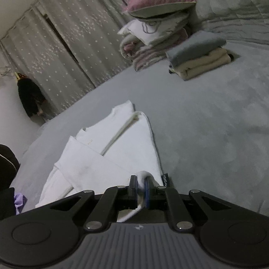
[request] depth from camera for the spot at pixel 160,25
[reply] 78.6 cm
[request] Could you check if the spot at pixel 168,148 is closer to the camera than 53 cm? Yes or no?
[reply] Yes
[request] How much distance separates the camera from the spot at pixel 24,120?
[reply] 225.5 cm
